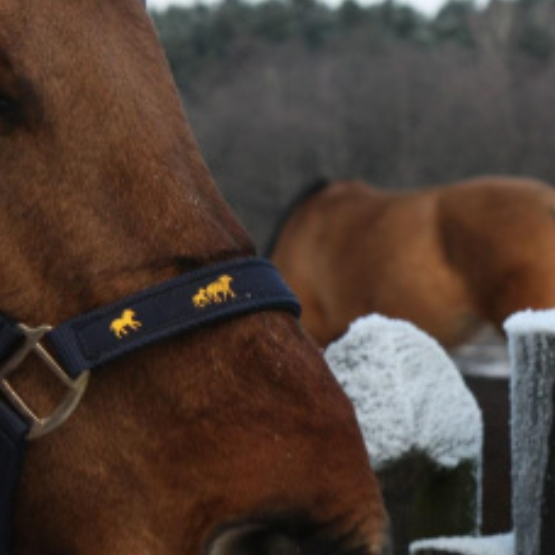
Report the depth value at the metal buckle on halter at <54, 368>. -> Looking through the camera, the metal buckle on halter at <54, 368> is about 108.3 cm away.
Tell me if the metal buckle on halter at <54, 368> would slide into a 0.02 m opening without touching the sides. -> No.
